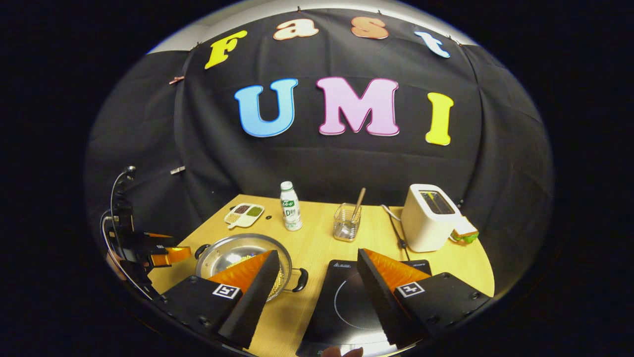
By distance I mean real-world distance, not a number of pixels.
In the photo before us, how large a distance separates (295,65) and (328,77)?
18.8cm

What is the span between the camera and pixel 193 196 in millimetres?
773

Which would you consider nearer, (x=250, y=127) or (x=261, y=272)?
(x=261, y=272)

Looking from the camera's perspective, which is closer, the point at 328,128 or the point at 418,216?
the point at 418,216

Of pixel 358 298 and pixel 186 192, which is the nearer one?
pixel 358 298

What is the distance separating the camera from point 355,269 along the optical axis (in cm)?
33.9

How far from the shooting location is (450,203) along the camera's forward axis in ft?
1.250

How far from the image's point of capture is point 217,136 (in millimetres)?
748

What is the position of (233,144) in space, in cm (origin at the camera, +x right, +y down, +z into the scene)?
(-46.2, -23.7, 76.7)

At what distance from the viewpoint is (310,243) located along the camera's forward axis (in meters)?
0.512

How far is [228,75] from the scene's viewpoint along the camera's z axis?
1.996 ft

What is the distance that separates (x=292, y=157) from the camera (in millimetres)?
810

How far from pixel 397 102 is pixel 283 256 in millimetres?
881

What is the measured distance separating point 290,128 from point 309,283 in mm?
738

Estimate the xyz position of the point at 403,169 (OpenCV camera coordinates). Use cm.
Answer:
(46.0, -7.5, 76.8)

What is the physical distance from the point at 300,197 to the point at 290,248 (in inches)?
17.36

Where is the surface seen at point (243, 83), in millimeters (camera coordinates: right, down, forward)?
(-399, -607, 636)

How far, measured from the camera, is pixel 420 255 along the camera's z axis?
388 millimetres

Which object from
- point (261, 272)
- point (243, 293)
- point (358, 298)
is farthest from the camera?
point (358, 298)

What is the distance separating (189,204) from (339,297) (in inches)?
39.31

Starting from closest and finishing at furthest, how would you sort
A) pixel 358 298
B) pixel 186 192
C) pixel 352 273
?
pixel 358 298, pixel 352 273, pixel 186 192

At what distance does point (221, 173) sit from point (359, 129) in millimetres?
796

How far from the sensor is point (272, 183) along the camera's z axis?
0.869 meters
